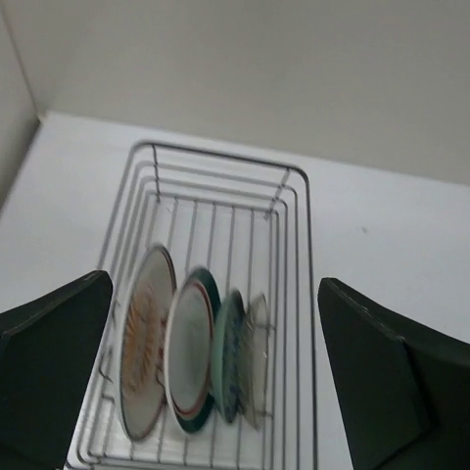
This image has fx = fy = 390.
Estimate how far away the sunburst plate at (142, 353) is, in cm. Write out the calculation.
True size ≈ 18.6 cm
Edge pixels: (135, 440), (156, 244)
Size in pixels = √((156 - 135)² + (440 - 244)²) = 197 px
Depth = focal length · true size / size in pixels = 390 · 18.6 / 197 = 36.8 cm
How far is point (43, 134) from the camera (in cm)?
64.5
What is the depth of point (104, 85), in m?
0.617
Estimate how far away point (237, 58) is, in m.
0.555
